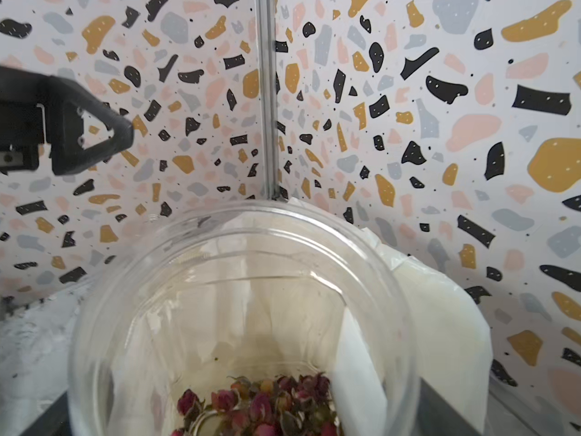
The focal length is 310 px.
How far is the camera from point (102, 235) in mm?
701

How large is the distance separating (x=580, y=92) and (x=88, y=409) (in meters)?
0.48

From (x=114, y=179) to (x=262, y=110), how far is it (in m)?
0.41

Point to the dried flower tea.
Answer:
[259,421]

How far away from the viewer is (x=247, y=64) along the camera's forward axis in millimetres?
722

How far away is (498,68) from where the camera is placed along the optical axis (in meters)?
0.40

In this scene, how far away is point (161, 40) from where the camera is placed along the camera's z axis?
59.5cm

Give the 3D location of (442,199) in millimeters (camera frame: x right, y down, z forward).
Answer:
(237, -30, 525)

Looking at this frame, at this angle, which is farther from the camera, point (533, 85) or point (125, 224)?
point (125, 224)

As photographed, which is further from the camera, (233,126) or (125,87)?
(233,126)

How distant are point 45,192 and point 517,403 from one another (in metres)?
0.91

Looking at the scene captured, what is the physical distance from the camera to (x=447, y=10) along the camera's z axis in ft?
1.38

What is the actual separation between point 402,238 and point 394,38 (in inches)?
12.80

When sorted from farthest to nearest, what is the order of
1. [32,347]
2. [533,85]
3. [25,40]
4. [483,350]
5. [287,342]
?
1. [32,347]
2. [25,40]
3. [533,85]
4. [483,350]
5. [287,342]

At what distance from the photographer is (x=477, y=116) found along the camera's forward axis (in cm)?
44.1

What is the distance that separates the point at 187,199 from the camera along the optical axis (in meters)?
0.80

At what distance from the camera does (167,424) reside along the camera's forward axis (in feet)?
0.36

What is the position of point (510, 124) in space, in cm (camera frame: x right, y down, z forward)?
(26.7, -10.9, 41.6)
